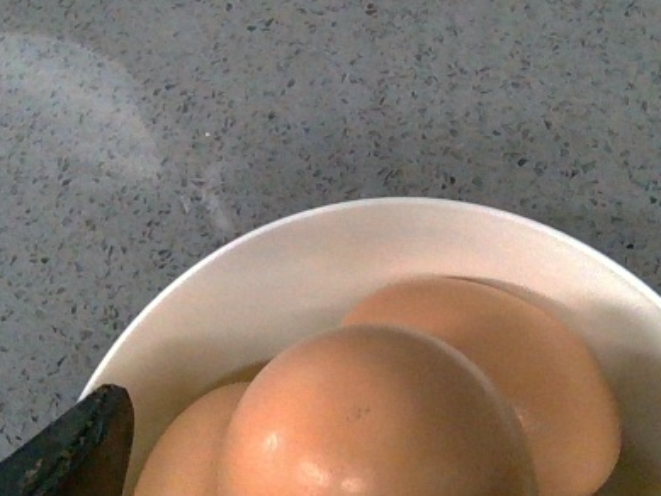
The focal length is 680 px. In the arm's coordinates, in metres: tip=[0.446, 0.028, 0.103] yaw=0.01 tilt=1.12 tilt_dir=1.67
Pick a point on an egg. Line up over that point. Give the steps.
Egg: pixel (379, 490)
Spot straight below the gripper: (390, 404)
Offset right in the image: about 0.001 m
Offset up in the image: about -0.018 m
Image right, in the arm's axes = (cos(yaw), sin(yaw)) = (cos(0.01), sin(0.01)) = (1.000, 0.010)
Image up, in the arm's axes = (-sin(yaw), cos(yaw)) = (-0.010, 1.000)
Move = offset right * image right + offset up * image up = 0.001 * (1.000, 0.010) + (-0.018) * (-0.010, 1.000) = (0.001, -0.018) m
Goal = tip + move = (0.446, 0.028) + (0.001, -0.018) = (0.447, 0.010) m
Distance to move = sqrt(0.001^2 + (-0.018)^2) = 0.018 m
Already lined up (within 0.02 m)? 0.018 < 0.02, so yes
